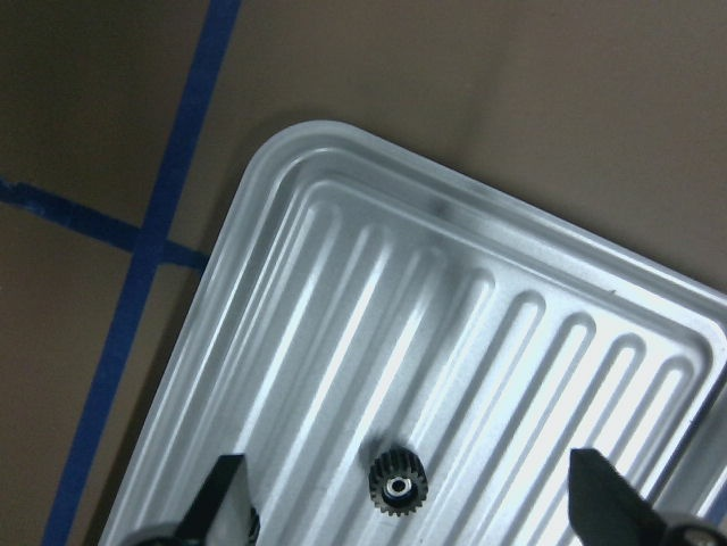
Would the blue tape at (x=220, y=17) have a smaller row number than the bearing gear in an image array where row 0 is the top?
Yes.

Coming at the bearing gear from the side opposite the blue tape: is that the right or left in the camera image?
Right.

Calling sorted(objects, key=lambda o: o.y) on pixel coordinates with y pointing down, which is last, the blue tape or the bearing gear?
The bearing gear.

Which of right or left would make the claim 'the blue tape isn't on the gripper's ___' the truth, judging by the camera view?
Right.

